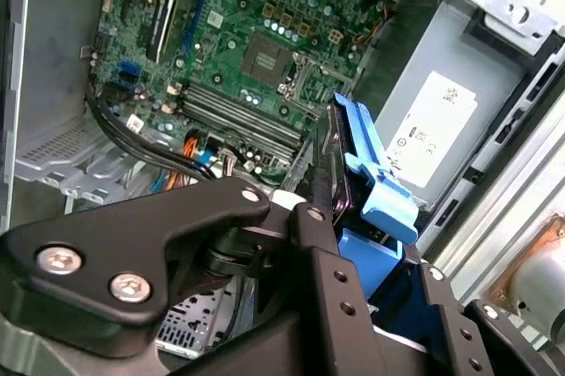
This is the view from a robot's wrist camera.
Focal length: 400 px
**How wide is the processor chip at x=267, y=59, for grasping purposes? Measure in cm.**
Best guess: 4 cm.

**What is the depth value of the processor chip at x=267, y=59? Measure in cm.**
The processor chip at x=267, y=59 sits about 39 cm away.

